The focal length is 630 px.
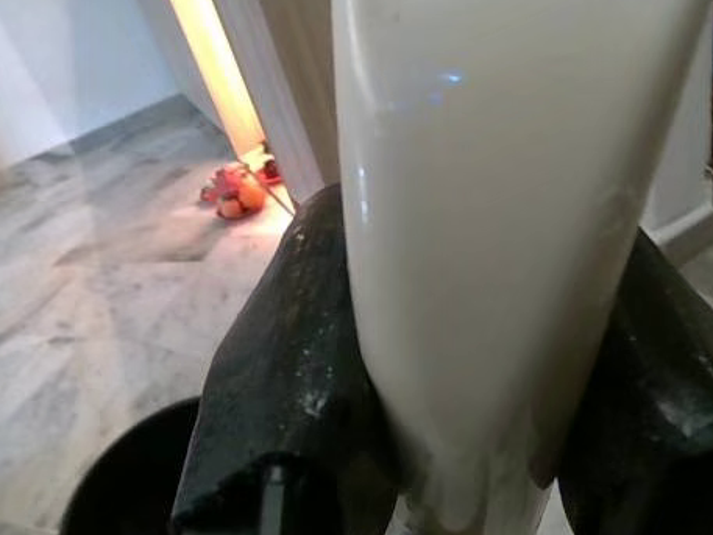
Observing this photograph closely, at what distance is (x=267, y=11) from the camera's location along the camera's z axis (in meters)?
1.120

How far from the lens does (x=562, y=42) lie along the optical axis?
2.31 inches

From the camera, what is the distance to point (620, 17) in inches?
2.34

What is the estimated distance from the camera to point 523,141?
63 mm

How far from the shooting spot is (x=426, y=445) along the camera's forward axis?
0.203 ft

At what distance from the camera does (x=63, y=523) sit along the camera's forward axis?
81.9 cm

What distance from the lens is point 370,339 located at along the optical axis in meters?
0.060

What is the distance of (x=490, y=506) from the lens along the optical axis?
0.222 ft

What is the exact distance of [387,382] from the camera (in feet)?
0.197
